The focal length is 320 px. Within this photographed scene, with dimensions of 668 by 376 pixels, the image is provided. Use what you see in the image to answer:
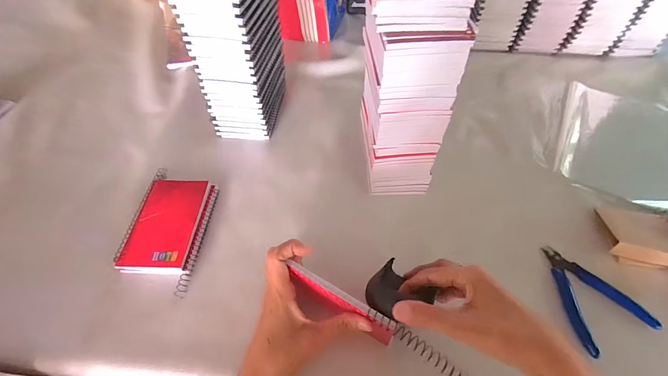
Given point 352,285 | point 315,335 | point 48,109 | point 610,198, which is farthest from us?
point 48,109

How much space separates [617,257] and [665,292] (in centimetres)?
5.4

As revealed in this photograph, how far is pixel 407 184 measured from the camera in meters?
0.451

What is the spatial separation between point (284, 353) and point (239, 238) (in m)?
0.168

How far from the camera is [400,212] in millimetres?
465

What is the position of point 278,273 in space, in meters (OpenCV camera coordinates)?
(-0.054, 0.083, 0.312)

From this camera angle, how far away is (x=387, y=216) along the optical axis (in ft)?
1.505

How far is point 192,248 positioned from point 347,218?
0.206 metres

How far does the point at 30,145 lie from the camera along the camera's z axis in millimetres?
519

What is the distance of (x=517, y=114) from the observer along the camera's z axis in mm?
537

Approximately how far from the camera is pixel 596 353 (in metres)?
0.330

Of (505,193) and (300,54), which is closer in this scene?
(505,193)

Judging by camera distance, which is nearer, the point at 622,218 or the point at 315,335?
the point at 315,335

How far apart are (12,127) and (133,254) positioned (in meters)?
0.380

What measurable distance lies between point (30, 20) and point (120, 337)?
30.63 inches

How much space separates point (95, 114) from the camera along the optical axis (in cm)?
55.8

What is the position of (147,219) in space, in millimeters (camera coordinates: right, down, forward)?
(-246, 42, 423)

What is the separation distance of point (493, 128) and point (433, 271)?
31.9 cm

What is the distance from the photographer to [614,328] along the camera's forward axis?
348 mm

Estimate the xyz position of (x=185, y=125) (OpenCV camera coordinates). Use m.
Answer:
(-0.250, -0.105, 0.542)

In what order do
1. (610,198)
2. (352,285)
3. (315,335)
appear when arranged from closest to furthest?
(315,335)
(352,285)
(610,198)

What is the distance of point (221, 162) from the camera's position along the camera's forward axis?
1.632 feet

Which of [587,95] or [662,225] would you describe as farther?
[587,95]
